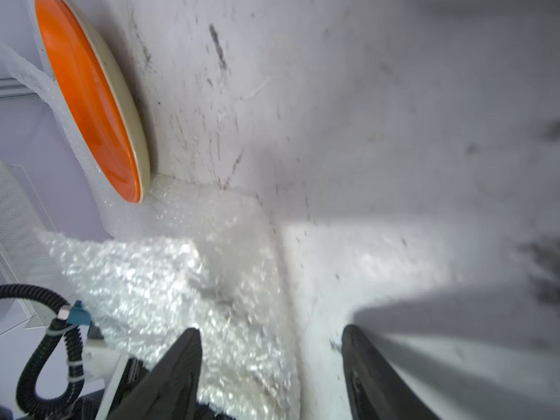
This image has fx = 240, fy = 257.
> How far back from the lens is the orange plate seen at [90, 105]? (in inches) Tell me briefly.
Maybe 8.5 inches.
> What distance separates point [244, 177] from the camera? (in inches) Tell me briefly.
4.5 inches or so.
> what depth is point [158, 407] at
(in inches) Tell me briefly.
About 2.5 inches.
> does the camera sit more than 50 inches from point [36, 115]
no
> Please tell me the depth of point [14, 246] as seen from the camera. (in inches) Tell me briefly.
The depth is 17.4 inches.
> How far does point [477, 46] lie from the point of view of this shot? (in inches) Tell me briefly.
It's about 1.8 inches away.
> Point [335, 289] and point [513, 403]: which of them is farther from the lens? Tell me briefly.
Point [335, 289], by depth.
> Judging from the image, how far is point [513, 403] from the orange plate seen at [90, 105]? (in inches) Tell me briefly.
Around 12.6 inches, point to point.
